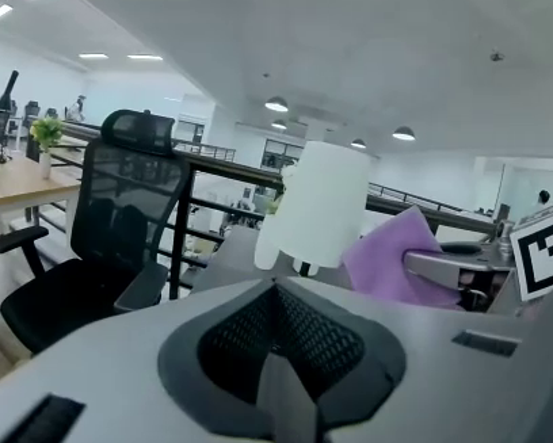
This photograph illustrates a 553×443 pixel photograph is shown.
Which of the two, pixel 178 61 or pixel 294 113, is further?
pixel 294 113

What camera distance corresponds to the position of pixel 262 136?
24.012 ft

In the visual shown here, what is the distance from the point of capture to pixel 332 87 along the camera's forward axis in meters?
4.09

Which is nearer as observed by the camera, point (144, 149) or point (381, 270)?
point (381, 270)

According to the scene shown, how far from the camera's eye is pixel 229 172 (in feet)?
3.07

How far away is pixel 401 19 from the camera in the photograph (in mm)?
1696

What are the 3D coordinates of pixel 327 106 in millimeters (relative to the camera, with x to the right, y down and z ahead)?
(1505, -3289, 5183)

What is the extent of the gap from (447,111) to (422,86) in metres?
1.07

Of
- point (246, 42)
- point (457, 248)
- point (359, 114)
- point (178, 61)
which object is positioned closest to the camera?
point (457, 248)

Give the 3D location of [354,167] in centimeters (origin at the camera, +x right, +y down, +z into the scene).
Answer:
(11.4, -7.6, 27.9)

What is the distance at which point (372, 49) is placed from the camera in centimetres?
249.6

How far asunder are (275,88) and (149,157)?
5229 millimetres

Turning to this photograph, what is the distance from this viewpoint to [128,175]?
72.2 cm

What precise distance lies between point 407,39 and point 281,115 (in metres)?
4.79

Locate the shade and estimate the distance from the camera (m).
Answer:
(313, 207), 0.291 m

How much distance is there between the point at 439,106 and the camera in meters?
3.29

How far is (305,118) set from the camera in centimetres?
617.1

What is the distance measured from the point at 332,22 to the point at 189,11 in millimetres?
2158
